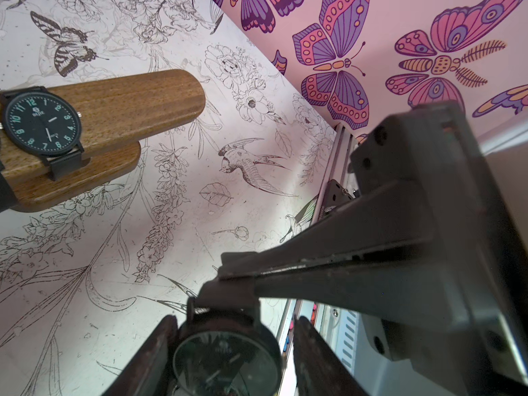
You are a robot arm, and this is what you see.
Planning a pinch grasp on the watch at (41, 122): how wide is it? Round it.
4 centimeters.
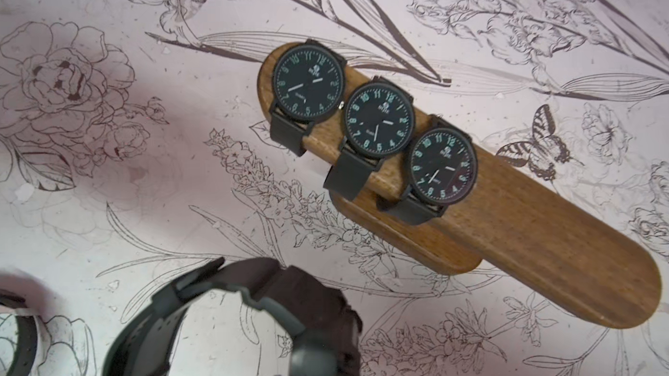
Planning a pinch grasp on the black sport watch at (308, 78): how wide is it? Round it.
4 centimeters.
